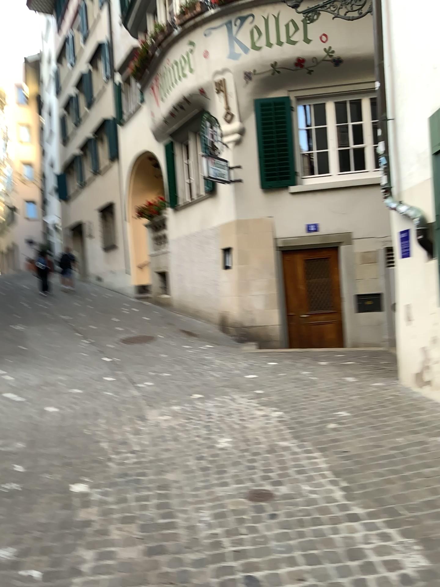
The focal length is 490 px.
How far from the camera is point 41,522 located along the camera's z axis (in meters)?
2.67

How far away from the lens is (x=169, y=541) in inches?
97.2

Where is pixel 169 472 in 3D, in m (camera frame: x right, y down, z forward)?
(-0.33, 1.23, 3.27)

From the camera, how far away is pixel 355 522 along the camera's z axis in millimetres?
2471

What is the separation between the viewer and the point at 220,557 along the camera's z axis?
233 cm

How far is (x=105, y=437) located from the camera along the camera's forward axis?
3.97 m

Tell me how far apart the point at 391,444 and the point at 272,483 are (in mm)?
995

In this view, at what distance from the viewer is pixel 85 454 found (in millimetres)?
3654

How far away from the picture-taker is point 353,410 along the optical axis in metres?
4.33

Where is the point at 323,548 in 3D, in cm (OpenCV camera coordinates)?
(49, 122, 230)

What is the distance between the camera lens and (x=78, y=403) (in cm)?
480

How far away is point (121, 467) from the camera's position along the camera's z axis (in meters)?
3.38

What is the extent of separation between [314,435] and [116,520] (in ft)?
5.56

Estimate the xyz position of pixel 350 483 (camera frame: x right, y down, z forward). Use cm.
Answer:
(78, 116, 289)
